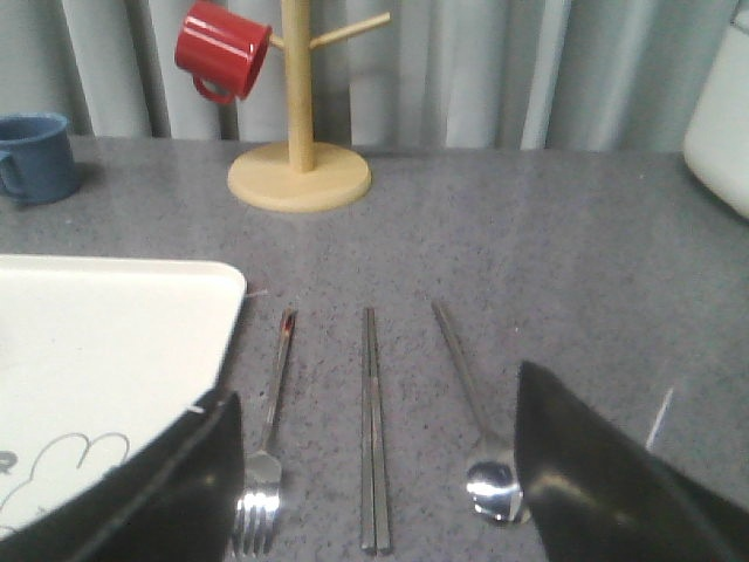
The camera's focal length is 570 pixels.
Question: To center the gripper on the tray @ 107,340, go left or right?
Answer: Left

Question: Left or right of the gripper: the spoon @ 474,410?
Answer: Right

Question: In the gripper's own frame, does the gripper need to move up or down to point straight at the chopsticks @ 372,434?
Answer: Down

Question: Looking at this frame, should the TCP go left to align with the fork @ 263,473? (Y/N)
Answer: Y

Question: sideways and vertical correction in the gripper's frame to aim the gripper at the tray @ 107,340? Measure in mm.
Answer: 184 millimetres to the left, 114 millimetres down

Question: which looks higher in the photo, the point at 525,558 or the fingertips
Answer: The fingertips

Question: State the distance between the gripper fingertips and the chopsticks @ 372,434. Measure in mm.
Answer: About 232 millimetres

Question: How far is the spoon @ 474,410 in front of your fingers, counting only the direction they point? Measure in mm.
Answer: About 204 millimetres

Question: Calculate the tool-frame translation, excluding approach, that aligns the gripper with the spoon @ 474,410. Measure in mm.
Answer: 59 millimetres to the right, 136 millimetres down

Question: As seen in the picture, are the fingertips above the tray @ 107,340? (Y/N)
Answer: N

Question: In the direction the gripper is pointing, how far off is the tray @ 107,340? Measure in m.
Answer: About 0.253 metres

